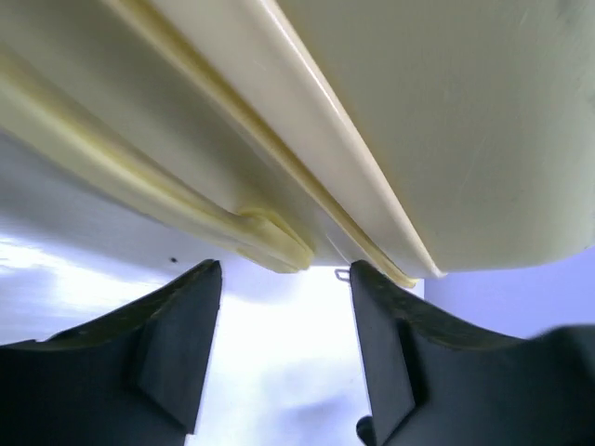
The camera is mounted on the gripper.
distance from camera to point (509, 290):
72 centimetres.
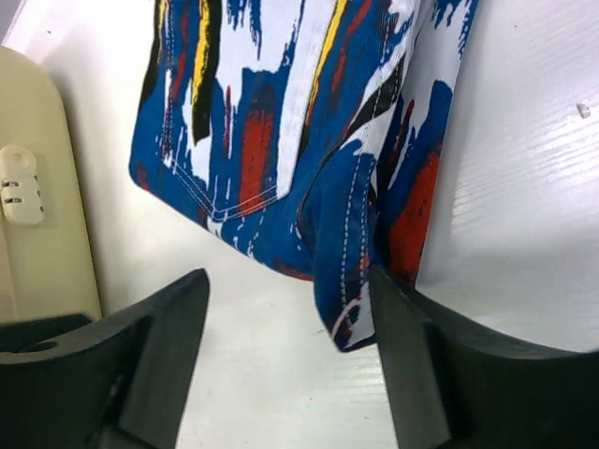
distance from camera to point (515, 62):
17 centimetres.
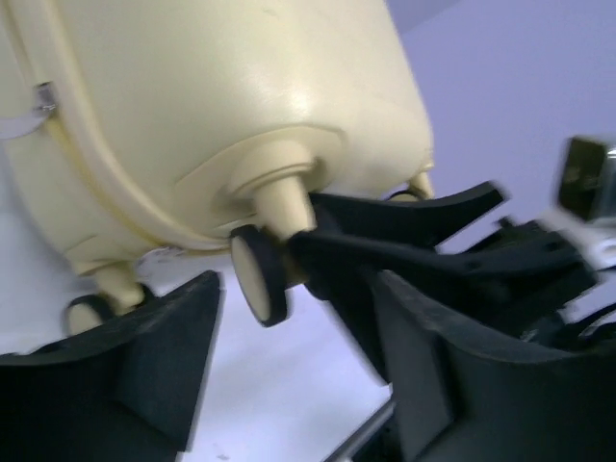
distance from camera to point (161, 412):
9 centimetres.
